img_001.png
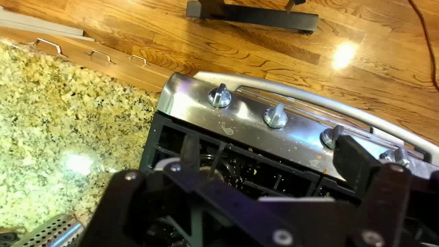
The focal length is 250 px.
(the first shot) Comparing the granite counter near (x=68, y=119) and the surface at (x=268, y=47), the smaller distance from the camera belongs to the granite counter near (x=68, y=119).
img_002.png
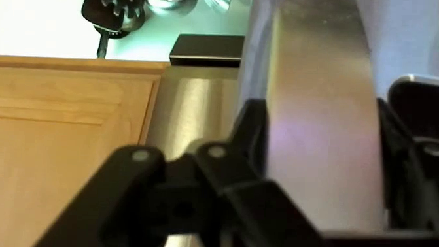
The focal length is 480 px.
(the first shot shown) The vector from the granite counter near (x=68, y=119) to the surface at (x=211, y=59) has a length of 0.99 m.
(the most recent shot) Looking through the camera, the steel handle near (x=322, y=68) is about 0.16 m away.
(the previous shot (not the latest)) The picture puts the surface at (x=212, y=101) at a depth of 0.52 m.
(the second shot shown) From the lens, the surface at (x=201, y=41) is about 0.41 m away.
